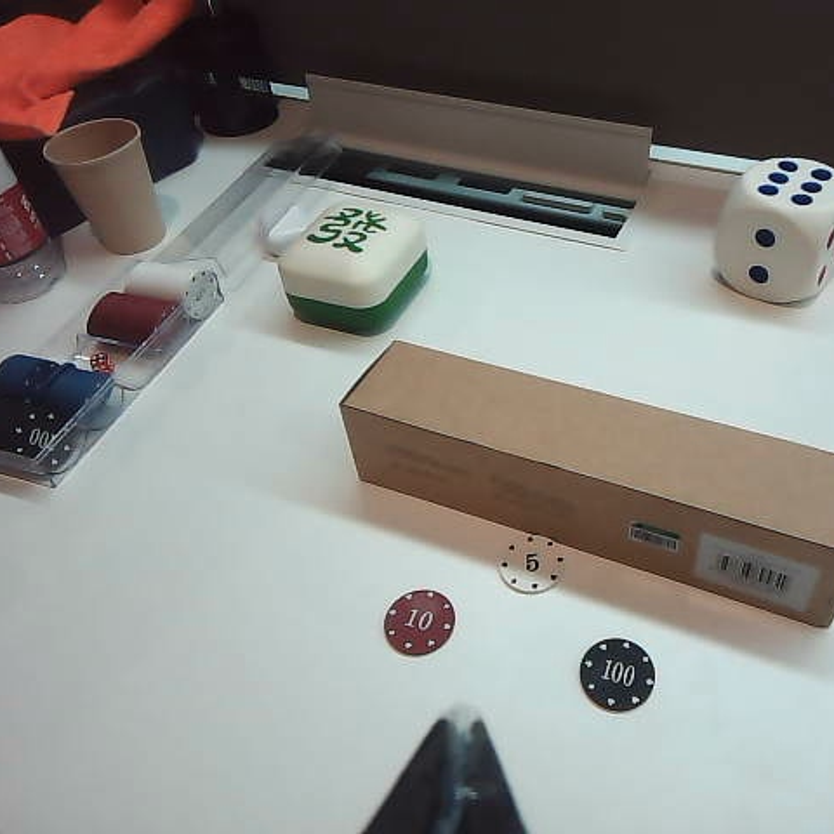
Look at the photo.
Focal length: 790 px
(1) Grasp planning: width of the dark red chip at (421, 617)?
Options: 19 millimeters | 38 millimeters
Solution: 38 millimeters
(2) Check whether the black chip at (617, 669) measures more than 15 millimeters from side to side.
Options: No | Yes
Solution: Yes
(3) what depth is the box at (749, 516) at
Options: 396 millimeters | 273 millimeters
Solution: 396 millimeters
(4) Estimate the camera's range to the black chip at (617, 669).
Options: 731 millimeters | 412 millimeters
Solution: 412 millimeters
